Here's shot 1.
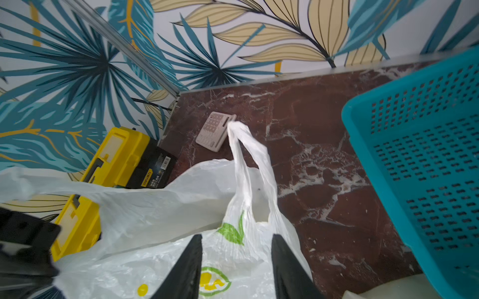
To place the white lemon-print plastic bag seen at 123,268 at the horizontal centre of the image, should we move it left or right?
right
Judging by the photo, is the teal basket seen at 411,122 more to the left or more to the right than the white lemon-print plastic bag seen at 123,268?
right
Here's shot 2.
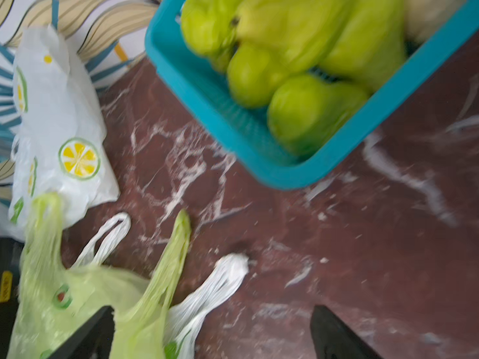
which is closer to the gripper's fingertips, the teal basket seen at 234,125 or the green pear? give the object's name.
teal basket
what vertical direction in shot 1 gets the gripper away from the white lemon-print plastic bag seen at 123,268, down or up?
up
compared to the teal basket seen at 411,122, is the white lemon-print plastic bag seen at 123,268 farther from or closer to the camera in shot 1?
closer
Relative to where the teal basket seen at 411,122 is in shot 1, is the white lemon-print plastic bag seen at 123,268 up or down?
down
